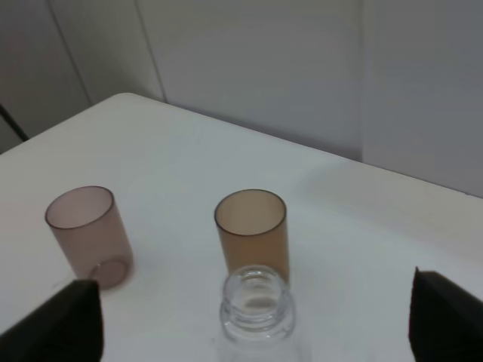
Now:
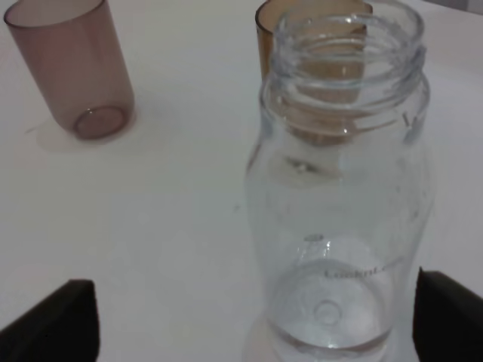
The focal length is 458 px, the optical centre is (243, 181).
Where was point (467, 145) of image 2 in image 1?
[335, 270]
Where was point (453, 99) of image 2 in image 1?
[327, 234]
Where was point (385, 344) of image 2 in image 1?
out of view
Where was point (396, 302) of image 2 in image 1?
out of view
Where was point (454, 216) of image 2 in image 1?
[325, 323]
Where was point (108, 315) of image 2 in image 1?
out of view
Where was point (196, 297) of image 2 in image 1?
out of view
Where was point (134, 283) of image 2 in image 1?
out of view
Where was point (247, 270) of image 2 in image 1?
out of view
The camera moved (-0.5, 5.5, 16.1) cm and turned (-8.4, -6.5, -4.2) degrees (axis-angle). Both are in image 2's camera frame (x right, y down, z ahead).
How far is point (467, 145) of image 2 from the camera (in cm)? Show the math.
Same point in image 1: (335, 270)
Lens distortion: small
Corrected for the turn = (335, 270) rotated by (8.4, 6.5, 4.2) degrees = (384, 212)
Disparity in x = 384 - 467 = -83 px
Pixels from centre = 384 - 243 = 141 px
Depth = (focal length * move right - pixels from centre * move ahead) / disparity = (458 * (-0.5) - 141 * 16.1) / (-83) = (-229 - 2270.1) / (-83) = -2499.1 / (-83) = 30.1 cm
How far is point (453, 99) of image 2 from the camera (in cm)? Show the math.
Same point in image 1: (327, 234)
Lens distortion: small
Corrected for the turn = (327, 234) rotated by (8.4, 6.5, 4.2) degrees = (380, 175)
Disparity in y = 175 - 99 = 76 px
Pixels from centre = 175 - 181 = -6 px
Depth = (focal length * move down - pixels from centre * move ahead) / disparity = (458 * 5.5 - (-6) * 16.1) / 76 = (2519 - (-96.6)) / 76 = 2615.6 / 76 = 34.4 cm
